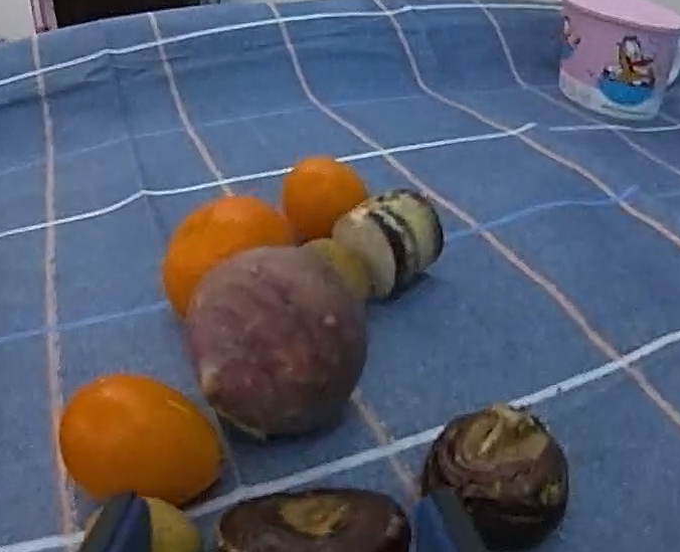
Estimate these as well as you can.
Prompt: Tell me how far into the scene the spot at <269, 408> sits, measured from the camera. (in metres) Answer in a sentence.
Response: The camera sees the spot at <269, 408> at a depth of 0.148 m.

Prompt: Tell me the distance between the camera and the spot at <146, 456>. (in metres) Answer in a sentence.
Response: The camera sees the spot at <146, 456> at a depth of 0.134 m.

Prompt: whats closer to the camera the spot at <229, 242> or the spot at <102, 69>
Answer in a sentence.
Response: Of the spot at <229, 242> and the spot at <102, 69>, nearest the camera position is the spot at <229, 242>.

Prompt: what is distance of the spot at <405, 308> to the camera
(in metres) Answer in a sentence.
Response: The spot at <405, 308> is at a depth of 0.217 m.

